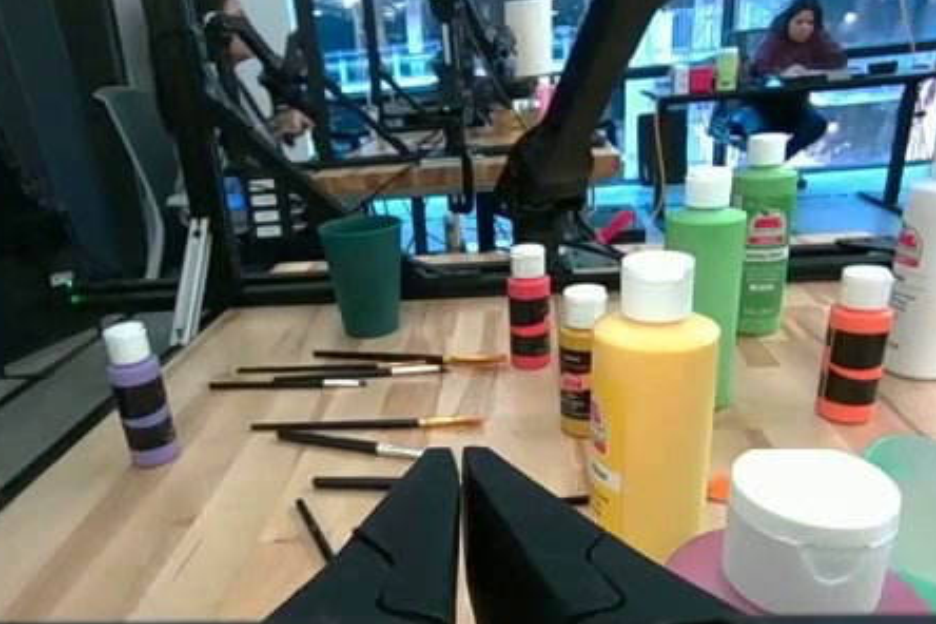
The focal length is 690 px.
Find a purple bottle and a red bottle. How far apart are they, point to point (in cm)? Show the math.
Purple bottle: pixel (135, 367), depth: about 45.7 cm
Red bottle: pixel (528, 283), depth: about 54.6 cm
Gap in the image plane: about 28.5 cm
Depth gap = 54.6 - 45.7 = 8.9 cm
Distance = sqrt(gap in the image plane^2 + depth gap^2) = sqrt(28.5^2 + 8.9^2) = 29.9 cm
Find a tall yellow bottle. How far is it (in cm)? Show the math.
Position in the image: (654, 346)
Edges: (593, 401), (713, 410)
Span in the image = sqrt((713 - 593)^2 + (410 - 401)^2) = 120 px
Actual span: about 4.6 cm
Depth = focal length * actual span / span in the image = 690 * 4.6 / 120 = 26.4 cm
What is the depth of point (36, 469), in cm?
49.5
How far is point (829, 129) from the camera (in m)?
3.649
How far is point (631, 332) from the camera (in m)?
0.265
